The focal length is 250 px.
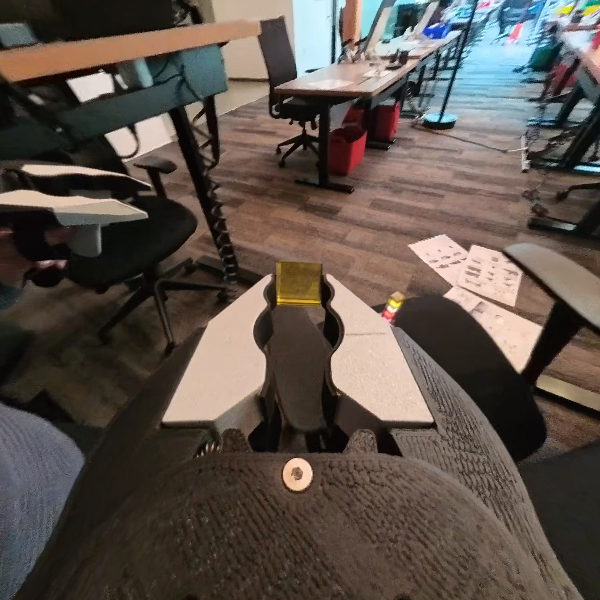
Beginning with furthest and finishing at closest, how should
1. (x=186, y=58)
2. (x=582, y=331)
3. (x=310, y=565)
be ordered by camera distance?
1. (x=582, y=331)
2. (x=186, y=58)
3. (x=310, y=565)

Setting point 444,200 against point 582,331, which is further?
point 444,200

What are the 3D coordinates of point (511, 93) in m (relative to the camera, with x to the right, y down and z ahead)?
(3.262, -3.175, 3.878)

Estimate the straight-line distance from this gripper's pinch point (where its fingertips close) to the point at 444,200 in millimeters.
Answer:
2301

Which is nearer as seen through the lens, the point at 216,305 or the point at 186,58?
the point at 186,58

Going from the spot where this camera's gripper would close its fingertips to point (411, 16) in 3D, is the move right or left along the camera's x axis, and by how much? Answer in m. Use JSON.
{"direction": "right", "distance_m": 2.069}

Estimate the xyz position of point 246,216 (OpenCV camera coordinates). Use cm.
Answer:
(-43.3, -67.7, 204.5)

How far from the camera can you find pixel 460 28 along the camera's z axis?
13.030 ft

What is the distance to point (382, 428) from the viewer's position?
6.3 cm

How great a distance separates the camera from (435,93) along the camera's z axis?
163.58 inches

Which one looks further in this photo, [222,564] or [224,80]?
[224,80]

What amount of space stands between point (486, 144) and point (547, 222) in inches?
61.61

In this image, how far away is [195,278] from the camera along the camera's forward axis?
1592mm

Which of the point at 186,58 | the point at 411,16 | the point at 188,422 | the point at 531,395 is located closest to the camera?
the point at 188,422

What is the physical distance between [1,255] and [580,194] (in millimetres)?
3050

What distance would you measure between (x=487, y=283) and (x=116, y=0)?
174.2 cm

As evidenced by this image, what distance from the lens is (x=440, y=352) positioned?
66.0 cm

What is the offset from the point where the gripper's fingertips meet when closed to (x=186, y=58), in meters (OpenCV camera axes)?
(-0.280, -0.582, 0.469)

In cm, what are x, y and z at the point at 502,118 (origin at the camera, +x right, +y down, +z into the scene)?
(255.3, -228.9, 317.1)

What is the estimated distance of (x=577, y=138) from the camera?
212.4cm

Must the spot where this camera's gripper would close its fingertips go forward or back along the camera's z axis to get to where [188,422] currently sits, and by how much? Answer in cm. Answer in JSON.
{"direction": "back", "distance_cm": 8.9}

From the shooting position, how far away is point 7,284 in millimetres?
245

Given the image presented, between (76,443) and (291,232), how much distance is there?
1.656 metres

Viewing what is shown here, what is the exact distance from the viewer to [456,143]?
2727 mm

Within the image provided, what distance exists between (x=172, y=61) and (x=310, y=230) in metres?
1.315

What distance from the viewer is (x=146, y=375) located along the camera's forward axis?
46.26 inches

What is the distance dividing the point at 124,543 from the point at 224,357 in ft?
0.151
